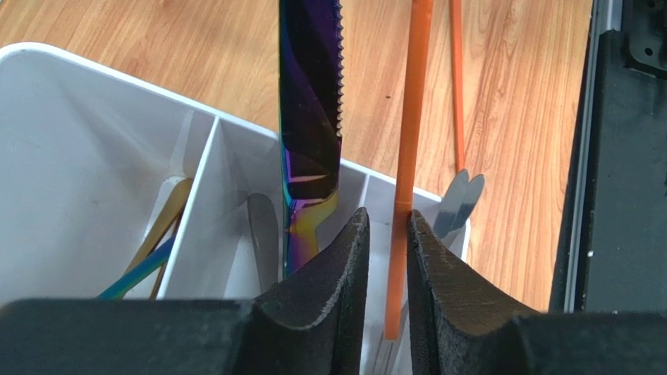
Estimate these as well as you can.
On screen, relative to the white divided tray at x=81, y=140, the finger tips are lower.
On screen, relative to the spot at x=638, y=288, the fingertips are higher.
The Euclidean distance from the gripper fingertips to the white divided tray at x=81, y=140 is 10.4cm.
